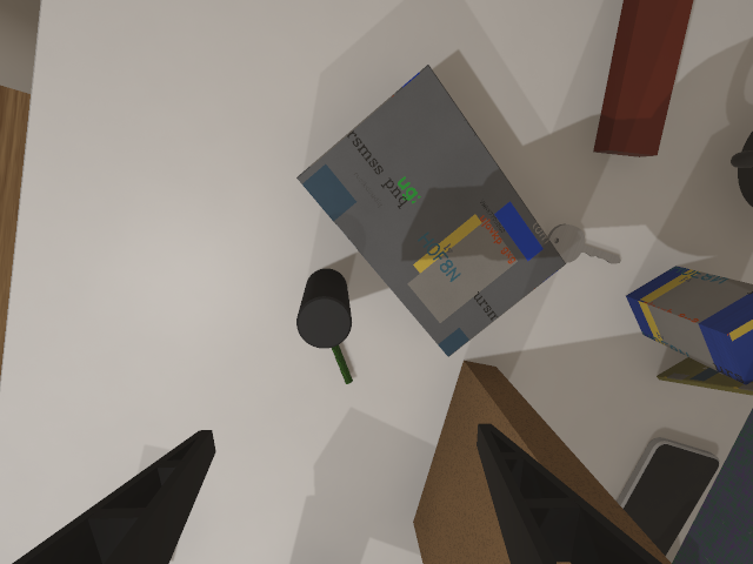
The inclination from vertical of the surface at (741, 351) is 89 deg.
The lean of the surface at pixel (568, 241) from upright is 90 deg.
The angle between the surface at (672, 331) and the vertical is 0 deg.
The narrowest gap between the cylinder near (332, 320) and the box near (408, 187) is 2.2 centimetres.
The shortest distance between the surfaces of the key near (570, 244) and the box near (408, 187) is 1.0 centimetres.
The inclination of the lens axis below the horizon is 75 deg.
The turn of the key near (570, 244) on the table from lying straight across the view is 18 deg.
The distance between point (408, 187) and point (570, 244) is 13.7 centimetres.
